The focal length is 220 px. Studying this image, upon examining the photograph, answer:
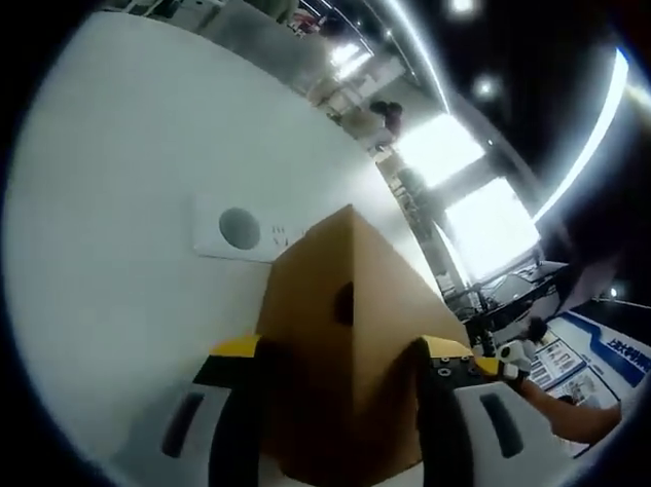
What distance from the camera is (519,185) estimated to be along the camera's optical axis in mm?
3024

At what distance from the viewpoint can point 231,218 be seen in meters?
0.191

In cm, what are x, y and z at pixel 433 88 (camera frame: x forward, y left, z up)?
(376.1, -251.8, 372.9)

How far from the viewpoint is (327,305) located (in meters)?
0.101

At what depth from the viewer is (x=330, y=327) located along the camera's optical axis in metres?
0.091

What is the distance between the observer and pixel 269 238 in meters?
0.216

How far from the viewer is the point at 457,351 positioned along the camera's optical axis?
8.2cm

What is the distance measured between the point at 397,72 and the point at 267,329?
5.983m

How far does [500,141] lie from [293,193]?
5.003 meters

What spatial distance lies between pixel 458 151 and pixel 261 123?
5.015 meters

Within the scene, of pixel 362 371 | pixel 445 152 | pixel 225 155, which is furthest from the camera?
pixel 445 152

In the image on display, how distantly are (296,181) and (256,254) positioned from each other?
0.544ft

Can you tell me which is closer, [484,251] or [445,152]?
[484,251]

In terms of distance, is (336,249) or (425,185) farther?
(425,185)

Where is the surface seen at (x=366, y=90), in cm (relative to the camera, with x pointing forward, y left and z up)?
(292.4, -64.5, 253.4)

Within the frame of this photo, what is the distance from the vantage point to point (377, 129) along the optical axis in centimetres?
251.4

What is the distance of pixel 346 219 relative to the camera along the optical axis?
0.424 ft

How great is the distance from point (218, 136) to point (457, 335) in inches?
14.88

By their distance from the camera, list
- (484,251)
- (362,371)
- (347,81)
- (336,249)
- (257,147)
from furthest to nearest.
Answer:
(484,251) → (347,81) → (257,147) → (336,249) → (362,371)

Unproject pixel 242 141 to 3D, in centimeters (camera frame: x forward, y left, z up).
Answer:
(26.3, 11.6, 14.1)

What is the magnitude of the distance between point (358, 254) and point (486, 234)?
4560 millimetres

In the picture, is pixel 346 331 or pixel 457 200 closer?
pixel 346 331

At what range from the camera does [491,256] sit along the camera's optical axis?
3.306 metres
